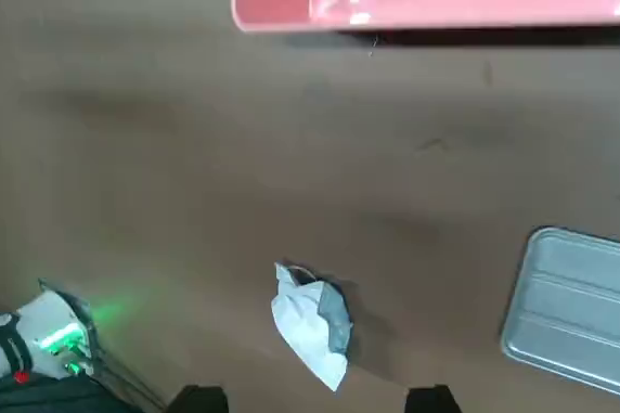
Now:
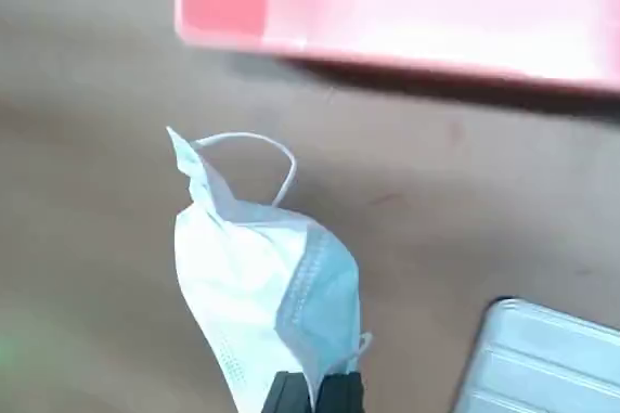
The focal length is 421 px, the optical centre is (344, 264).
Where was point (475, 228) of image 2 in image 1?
[511, 164]
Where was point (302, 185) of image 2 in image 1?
[356, 141]
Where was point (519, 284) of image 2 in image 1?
[557, 212]
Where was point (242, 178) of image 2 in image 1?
[306, 140]
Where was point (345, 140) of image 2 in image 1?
[388, 95]
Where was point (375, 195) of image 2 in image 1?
[419, 143]
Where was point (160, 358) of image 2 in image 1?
[259, 296]
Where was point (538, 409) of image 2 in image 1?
[581, 327]
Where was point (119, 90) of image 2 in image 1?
[202, 76]
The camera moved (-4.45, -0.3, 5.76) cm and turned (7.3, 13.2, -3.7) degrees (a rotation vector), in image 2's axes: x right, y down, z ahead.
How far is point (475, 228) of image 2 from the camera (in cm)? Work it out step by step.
Match in image 1: (511, 164)
Lens distortion: small
Corrected for the turn = (511, 164) rotated by (-7.3, -13.2, 3.7) degrees = (408, 231)
Shift in x = 408 − 475 = -67 px
Pixels from centre = 408 − 344 = 64 px
Depth = (focal length × move right − pixels from centre × move ahead) / shift = (421 × (-4.45) − 64 × 5.76) / (-67) = (-1873.45 − 368.64) / (-67) = -2242.09 / (-67) = 33.5 cm
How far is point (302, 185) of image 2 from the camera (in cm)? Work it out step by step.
Match in image 1: (356, 141)
Lens distortion: small
Corrected for the turn = (356, 141) rotated by (-7.3, -13.2, 3.7) degrees = (265, 194)
Shift in x = 265 − 302 = -37 px
Pixels from centre = 265 − 344 = -79 px
Depth = (focal length × move right − pixels from centre × move ahead) / shift = (421 × (-4.45) − (-79) × 5.76) / (-37) = (-1873.45 − (-455.04)) / (-37) = -1418.41 / (-37) = 38.3 cm
